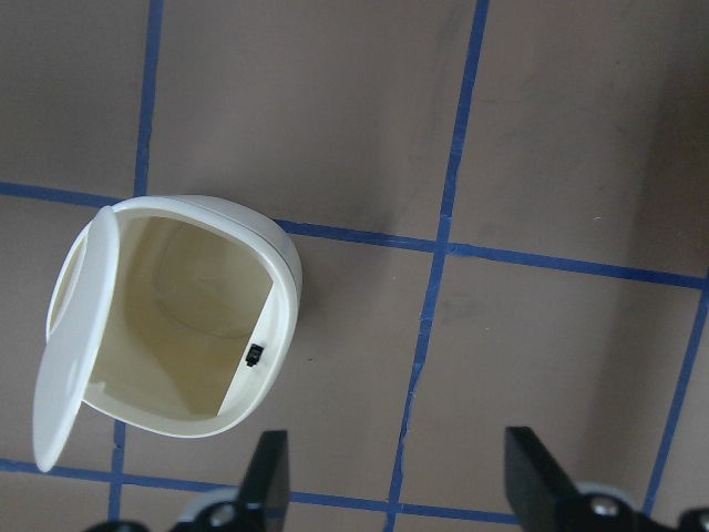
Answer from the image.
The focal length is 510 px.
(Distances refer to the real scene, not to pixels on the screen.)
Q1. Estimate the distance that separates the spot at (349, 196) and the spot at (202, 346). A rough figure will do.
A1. 17 centimeters

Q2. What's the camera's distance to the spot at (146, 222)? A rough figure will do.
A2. 37 centimeters

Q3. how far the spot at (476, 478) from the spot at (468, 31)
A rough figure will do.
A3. 38 centimeters

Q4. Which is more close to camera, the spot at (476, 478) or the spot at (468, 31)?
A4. The spot at (468, 31)

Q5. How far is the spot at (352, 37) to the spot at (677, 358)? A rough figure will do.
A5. 39 centimeters

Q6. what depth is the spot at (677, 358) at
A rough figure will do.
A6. 45 centimeters

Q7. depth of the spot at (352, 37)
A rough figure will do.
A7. 39 centimeters

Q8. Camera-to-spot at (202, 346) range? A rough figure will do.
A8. 41 centimeters

